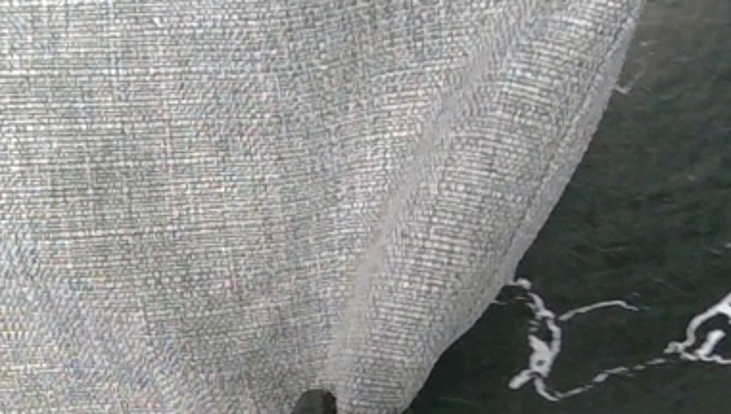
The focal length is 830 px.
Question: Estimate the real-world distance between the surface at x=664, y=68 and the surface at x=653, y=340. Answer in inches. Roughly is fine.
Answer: Roughly 2 inches.

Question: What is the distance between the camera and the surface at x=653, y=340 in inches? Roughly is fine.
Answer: Roughly 6 inches from the viewpoint.

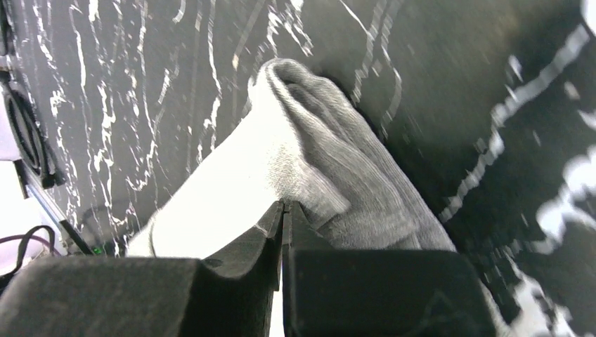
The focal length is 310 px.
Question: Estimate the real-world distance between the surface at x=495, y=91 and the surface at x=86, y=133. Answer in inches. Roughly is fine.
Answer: Roughly 14 inches.

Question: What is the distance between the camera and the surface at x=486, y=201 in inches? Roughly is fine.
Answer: Roughly 4 inches from the viewpoint.

